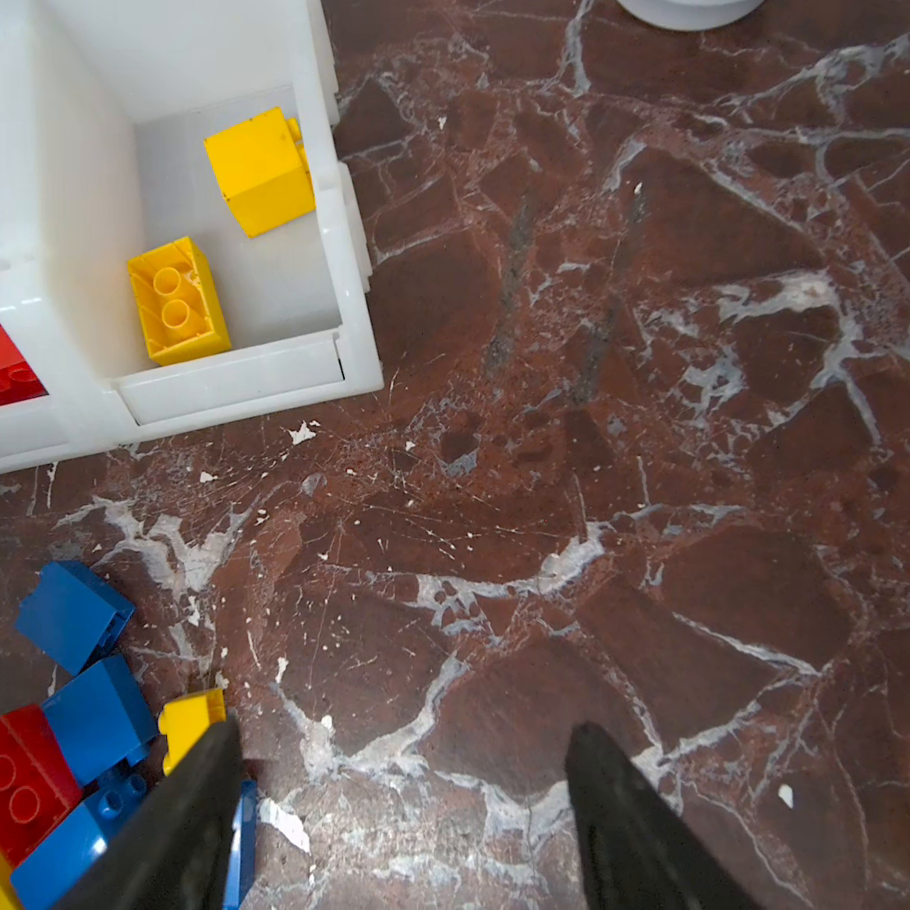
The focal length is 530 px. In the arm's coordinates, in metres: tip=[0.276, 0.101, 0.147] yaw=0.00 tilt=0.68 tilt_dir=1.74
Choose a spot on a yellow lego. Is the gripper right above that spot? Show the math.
Yellow lego: at (257, 157)
Spot straight below the gripper: (433, 634)
Gap right in the image: about -0.074 m
Gap up in the image: about 0.198 m
Image right, in the arm's axes = (cos(yaw), sin(yaw)) = (cos(0.00), sin(0.00)) = (1.000, 0.000)
Image up, in the arm's axes = (-sin(yaw), cos(yaw)) = (0.000, 1.000)
Move = gap right * image right + gap up * image up = -0.074 * (1.000, 0.000) + 0.198 * (0.000, 1.000) = (-0.074, 0.198) m
New position = tip + move = (0.276, 0.101) + (-0.074, 0.198) = (0.202, 0.299) m
Length of the move = sqrt((-0.074)^2 + 0.198^2) = 0.211 m
Lined up (within 0.02 m)? 0.211 >= 0.02, so no
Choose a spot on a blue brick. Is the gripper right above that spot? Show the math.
Blue brick: at (76, 612)
Spot straight below the gripper: (433, 634)
Gap right in the image: about -0.157 m
Gap up in the image: about 0.009 m
Image right, in the arm's axes = (cos(yaw), sin(yaw)) = (cos(0.00), sin(0.00)) = (1.000, 0.000)
Image up, in the arm's axes = (-sin(yaw), cos(yaw)) = (0.000, 1.000)
Move = gap right * image right + gap up * image up = -0.157 * (1.000, 0.000) + 0.009 * (0.000, 1.000) = (-0.157, 0.009) m
New position = tip + move = (0.276, 0.101) + (-0.157, 0.009) = (0.119, 0.110) m
Length of the move = sqrt((-0.157)^2 + 0.009^2) = 0.157 m
Lined up (within 0.02 m)? 0.157 >= 0.02, so no
